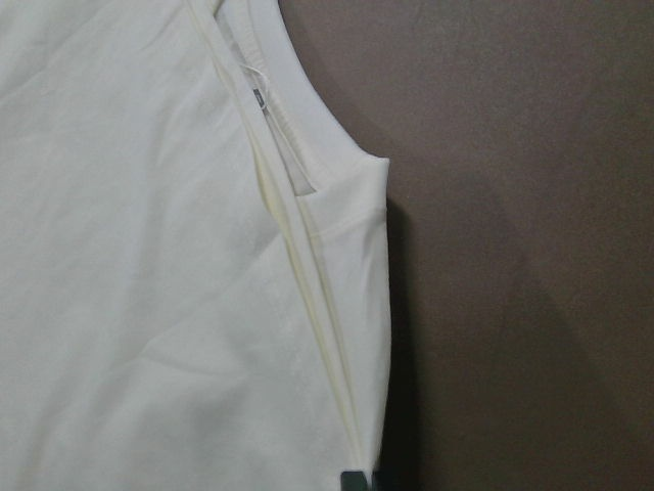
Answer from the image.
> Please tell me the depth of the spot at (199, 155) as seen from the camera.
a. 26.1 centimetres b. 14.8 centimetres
a
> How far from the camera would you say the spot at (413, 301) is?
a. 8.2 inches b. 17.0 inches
a
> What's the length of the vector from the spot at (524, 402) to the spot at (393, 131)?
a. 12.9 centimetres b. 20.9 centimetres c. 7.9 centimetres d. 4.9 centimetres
a
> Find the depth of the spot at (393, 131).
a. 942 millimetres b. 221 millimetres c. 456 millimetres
b
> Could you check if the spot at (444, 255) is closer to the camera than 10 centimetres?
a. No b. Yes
a
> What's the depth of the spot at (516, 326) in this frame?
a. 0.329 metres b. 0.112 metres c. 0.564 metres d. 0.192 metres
d
